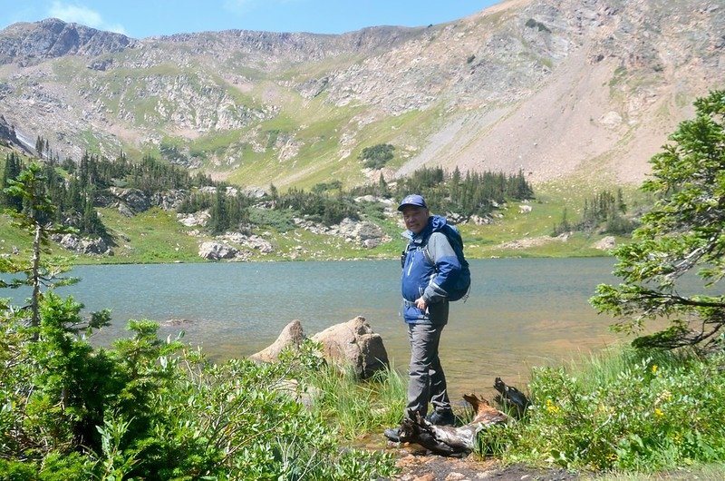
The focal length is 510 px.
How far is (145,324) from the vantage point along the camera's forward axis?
4086 millimetres

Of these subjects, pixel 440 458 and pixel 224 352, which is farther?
pixel 224 352

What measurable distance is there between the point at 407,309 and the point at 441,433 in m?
1.91

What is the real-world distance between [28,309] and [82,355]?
2434mm

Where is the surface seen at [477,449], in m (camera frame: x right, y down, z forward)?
(1.46, 2.65, 6.52)

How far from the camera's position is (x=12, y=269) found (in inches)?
208

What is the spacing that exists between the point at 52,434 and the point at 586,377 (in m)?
7.96

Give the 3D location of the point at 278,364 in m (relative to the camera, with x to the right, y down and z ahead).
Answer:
(-0.95, 1.40, 5.80)

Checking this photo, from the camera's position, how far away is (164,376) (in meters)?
4.18

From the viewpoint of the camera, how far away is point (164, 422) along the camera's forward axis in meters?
4.06

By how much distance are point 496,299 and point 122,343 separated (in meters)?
37.9

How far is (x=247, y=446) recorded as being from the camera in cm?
450

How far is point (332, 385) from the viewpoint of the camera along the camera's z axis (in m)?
9.67

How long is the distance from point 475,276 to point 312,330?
43.6 metres

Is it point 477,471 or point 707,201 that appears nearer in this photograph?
point 477,471

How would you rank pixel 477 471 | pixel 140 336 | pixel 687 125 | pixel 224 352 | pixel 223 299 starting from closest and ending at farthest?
pixel 140 336 < pixel 477 471 < pixel 687 125 < pixel 224 352 < pixel 223 299

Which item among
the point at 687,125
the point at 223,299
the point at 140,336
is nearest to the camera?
the point at 140,336

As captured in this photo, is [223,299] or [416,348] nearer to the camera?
[416,348]

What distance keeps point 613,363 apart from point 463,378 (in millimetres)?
5328

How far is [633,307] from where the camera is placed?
868cm

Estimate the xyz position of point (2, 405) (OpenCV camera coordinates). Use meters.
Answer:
(-2.59, 1.18, 3.70)

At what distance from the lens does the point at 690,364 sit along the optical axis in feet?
24.9

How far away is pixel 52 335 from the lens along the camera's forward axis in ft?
11.8
